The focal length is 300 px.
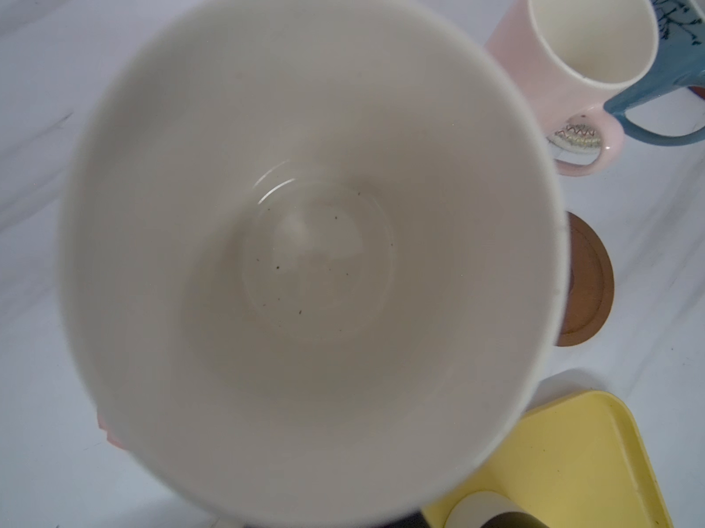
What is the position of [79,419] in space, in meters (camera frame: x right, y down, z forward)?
(-0.182, 0.097, 0.190)

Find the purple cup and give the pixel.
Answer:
(310,273)

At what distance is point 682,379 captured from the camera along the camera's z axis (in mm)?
279

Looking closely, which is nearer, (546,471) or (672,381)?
(546,471)

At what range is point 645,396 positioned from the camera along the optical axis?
0.887ft

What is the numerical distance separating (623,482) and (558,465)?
58 millimetres

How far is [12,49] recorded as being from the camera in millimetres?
210

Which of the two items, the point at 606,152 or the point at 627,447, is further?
the point at 627,447

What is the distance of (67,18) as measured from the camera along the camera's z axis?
220 millimetres

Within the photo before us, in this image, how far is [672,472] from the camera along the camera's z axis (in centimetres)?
26.6

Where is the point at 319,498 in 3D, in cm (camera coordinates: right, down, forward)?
(-0.7, 4.5, 6.2)

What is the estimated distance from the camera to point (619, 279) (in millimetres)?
281

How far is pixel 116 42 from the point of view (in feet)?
0.739

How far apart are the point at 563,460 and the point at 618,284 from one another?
15.0cm

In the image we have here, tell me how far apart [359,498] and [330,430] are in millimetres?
23

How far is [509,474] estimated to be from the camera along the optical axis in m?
0.237

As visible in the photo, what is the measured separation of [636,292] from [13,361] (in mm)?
491

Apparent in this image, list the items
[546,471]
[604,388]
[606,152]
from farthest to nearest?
[604,388]
[546,471]
[606,152]
